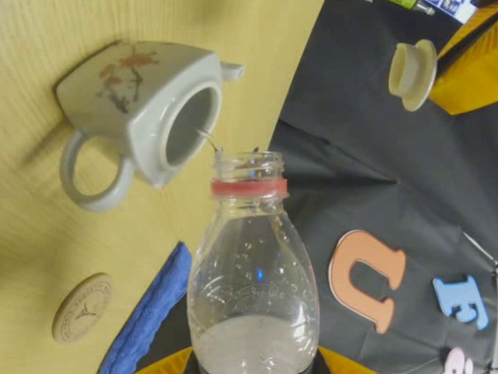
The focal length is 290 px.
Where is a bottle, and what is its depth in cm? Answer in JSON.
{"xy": [253, 293], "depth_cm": 10.6}
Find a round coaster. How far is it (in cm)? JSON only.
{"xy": [87, 300], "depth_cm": 30.9}
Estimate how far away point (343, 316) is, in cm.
81.8
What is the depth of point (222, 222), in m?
0.112
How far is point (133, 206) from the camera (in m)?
0.320
